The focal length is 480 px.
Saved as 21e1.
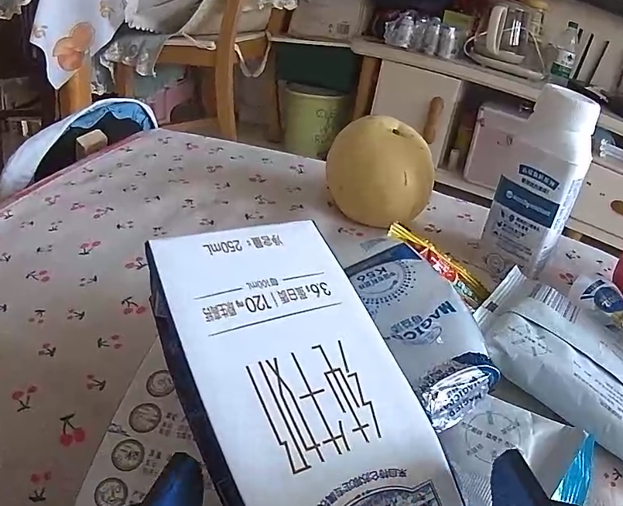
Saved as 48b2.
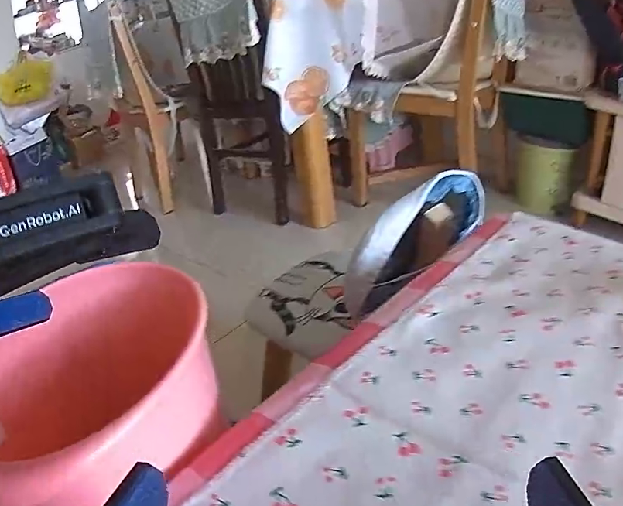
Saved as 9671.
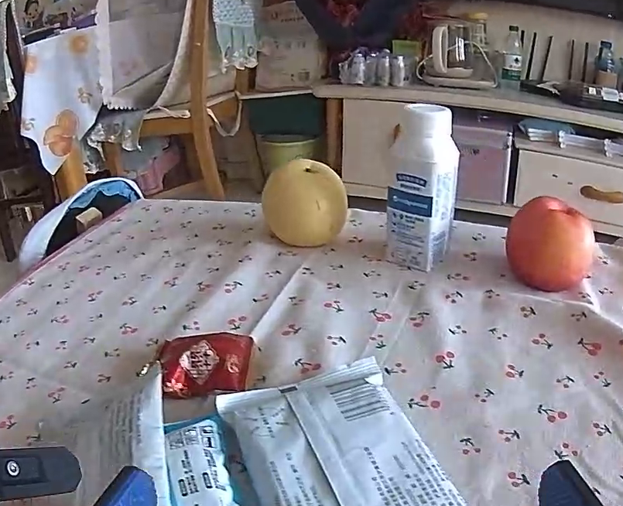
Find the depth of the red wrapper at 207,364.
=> 279 millimeters.
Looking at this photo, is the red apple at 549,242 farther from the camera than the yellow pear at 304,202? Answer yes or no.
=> No.
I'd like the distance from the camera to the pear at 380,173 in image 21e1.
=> 319 millimeters.
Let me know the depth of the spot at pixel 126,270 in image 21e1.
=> 282 millimeters.
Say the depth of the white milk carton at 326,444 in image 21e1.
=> 104 millimeters.
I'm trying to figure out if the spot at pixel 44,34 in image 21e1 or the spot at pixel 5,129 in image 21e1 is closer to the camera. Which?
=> The spot at pixel 44,34 in image 21e1.
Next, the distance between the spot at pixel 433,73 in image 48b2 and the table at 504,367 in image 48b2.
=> 1190 millimeters.
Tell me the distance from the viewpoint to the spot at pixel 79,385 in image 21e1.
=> 202 millimeters.
